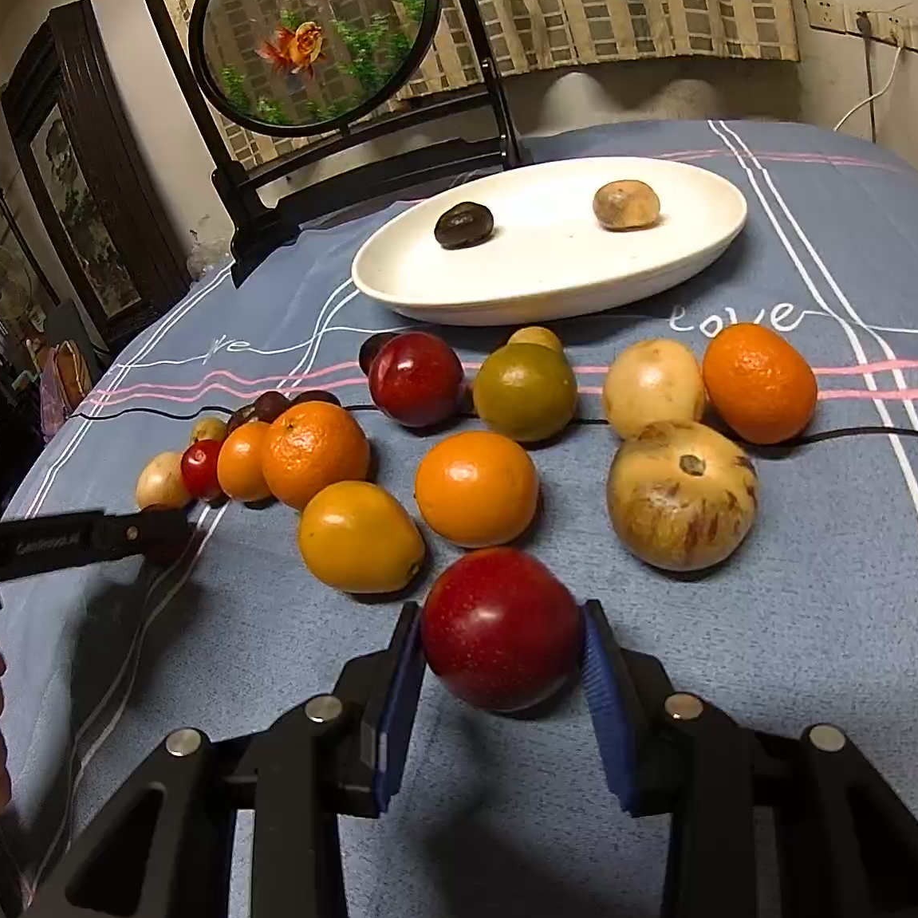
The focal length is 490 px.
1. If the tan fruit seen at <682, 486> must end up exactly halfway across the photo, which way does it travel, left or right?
left
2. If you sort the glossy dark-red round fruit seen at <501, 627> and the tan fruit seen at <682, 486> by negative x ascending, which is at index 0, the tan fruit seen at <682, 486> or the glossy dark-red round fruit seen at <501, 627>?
the tan fruit
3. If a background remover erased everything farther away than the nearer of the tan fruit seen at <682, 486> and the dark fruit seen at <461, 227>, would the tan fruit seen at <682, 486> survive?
yes
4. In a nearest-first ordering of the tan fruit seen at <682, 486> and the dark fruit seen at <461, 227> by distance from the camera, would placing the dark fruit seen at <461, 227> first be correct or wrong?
wrong
